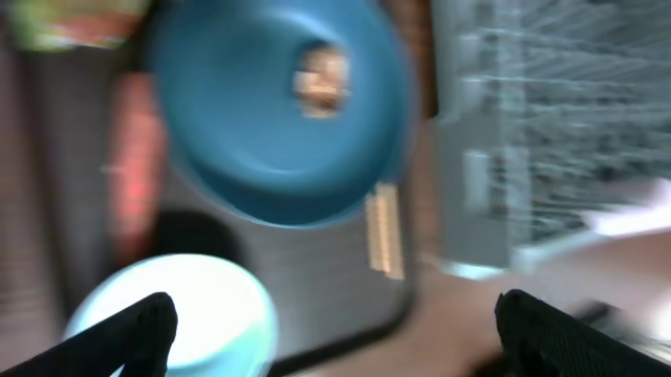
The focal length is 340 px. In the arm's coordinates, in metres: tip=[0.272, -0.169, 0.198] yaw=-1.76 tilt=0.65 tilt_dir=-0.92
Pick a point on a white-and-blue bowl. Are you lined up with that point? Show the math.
White-and-blue bowl: at (218, 312)
Spot straight below the gripper: (223, 230)
Gap right in the picture ≈ -0.004 m
Gap up in the picture ≈ -0.064 m
Picture right, in the arm's axes = (cos(yaw), sin(yaw)) = (cos(-1.76), sin(-1.76)) = (-0.188, -0.982)
Picture up, in the arm's axes = (-sin(yaw), cos(yaw)) = (0.982, -0.188)
Move = gap right × picture right + gap up × picture up = -0.004 × (-0.188, -0.982) + (-0.064) × (0.982, -0.188) = (-0.062, 0.016) m
New position = tip + move = (0.272, -0.169) + (-0.062, 0.016) = (0.210, -0.153) m
Length of the move = √((-0.062)² + 0.016²) = 0.064 m
Lined up (within 0.02 m)? 0.064 ≥ 0.02, so no
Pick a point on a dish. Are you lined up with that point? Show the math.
Dish: at (278, 127)
Spot straight below the gripper: (223, 230)
Gap right in the picture ≈ 0.043 m
Gap up in the picture ≈ 0.089 m
Picture right, in the arm's axes = (cos(yaw), sin(yaw)) = (cos(-1.76), sin(-1.76)) = (-0.188, -0.982)
Picture up, in the arm's axes = (-sin(yaw), cos(yaw)) = (0.982, -0.188)
Move = gap right × picture right + gap up × picture up = 0.043 × (-0.188, -0.982) + 0.089 × (0.982, -0.188) = (0.079, -0.059) m
New position = tip + move = (0.272, -0.169) + (0.079, -0.059) = (0.351, -0.228) m
Length of the move = √(0.079² + (-0.059)²) = 0.099 m
Lined up (within 0.02 m)? 0.099 ≥ 0.02, so no
